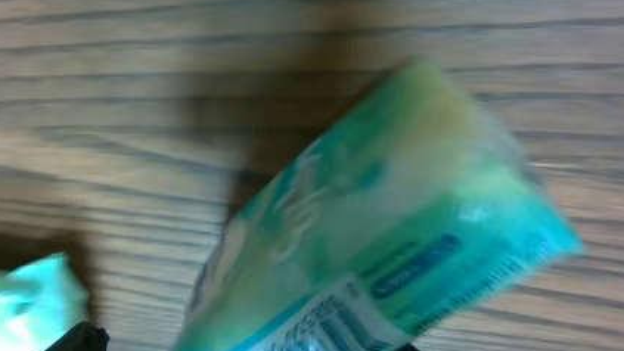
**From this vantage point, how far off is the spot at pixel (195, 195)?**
12.7 cm

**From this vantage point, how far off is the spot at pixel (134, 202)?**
12.9 cm

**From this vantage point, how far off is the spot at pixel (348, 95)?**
11.4 cm

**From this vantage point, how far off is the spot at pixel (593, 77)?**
11.1 cm

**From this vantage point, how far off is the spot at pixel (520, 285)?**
13.5 cm

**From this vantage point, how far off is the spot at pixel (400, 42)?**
10.9 cm

